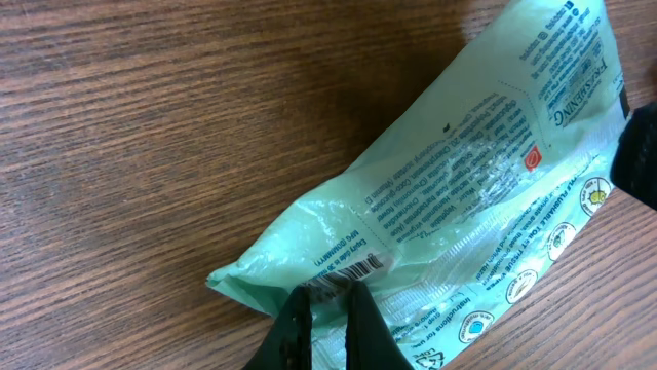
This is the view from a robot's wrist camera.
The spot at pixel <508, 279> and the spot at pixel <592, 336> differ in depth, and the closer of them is the spot at pixel <508, 279>.
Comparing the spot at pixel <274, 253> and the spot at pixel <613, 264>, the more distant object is the spot at pixel <613, 264>.
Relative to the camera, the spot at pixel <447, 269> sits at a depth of 9.1 centimeters.
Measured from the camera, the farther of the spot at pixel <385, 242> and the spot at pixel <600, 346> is the spot at pixel <600, 346>.
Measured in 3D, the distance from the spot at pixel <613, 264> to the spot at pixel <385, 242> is 16.6 centimeters.
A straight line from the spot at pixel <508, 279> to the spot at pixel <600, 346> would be 14.4 centimeters long.
